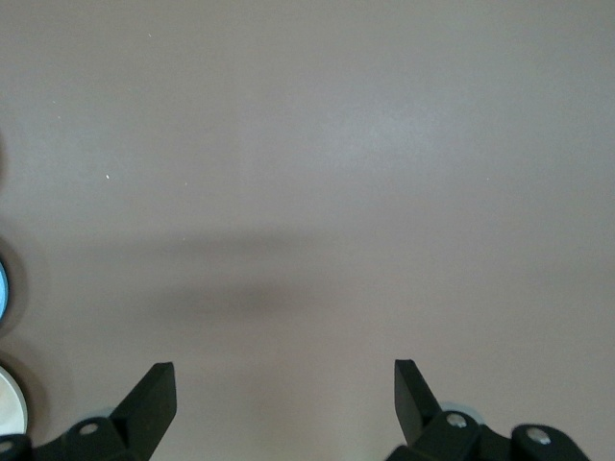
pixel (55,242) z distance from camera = 57.1 centimetres
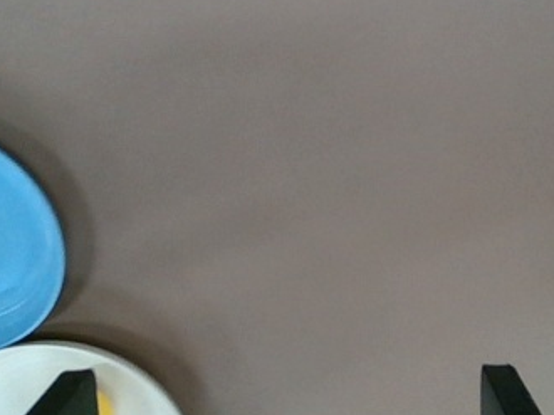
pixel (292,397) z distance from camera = 58.3 centimetres
